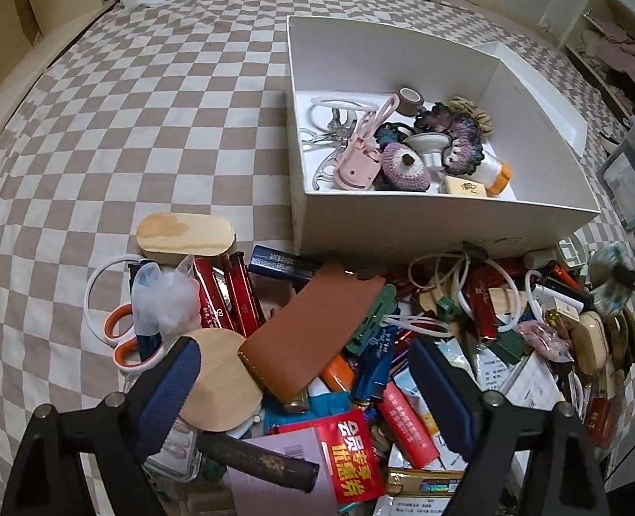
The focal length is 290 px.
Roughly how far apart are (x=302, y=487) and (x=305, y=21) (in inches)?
16.57

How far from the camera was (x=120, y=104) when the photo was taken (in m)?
0.286

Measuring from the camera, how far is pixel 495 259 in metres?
0.267

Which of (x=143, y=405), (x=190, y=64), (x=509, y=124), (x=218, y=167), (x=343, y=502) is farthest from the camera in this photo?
(x=190, y=64)

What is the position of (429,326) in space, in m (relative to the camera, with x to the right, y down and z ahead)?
(0.088, 0.053, 0.209)

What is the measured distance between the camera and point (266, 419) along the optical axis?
17.7 cm

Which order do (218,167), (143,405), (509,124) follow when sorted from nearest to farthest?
(143,405) < (218,167) < (509,124)

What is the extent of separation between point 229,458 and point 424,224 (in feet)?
0.646

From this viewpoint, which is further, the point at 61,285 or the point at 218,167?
the point at 218,167

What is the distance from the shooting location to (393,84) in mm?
340

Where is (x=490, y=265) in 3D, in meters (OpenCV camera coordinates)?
(0.177, 0.007, 0.256)

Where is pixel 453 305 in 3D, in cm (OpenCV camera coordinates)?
(10.4, 3.6, 19.9)

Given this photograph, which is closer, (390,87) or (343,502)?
(343,502)

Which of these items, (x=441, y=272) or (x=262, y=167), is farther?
(x=262, y=167)

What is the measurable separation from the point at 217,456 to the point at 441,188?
0.320 metres

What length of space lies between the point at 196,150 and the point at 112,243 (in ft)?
0.443

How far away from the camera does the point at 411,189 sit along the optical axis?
0.260 meters

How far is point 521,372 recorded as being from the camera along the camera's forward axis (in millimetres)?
187

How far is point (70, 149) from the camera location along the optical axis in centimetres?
24.4

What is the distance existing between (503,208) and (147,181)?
1.045 feet

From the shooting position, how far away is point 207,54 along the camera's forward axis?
352mm

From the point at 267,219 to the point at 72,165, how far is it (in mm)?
257

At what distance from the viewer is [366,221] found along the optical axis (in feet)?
0.567
